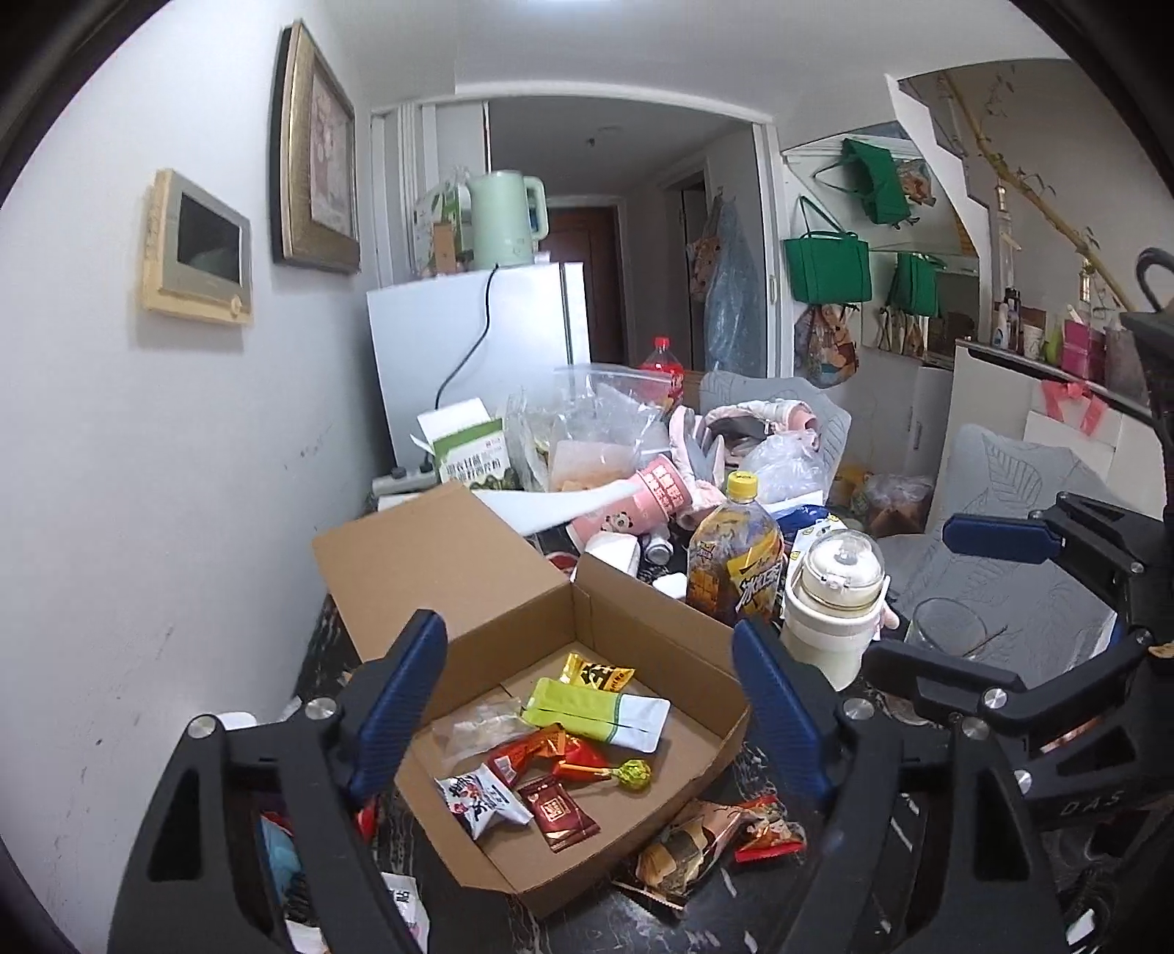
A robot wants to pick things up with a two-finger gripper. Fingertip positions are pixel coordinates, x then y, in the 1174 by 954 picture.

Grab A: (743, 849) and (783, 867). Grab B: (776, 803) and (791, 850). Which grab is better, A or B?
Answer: B

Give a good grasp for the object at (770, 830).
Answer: [[744, 844], [807, 818]]

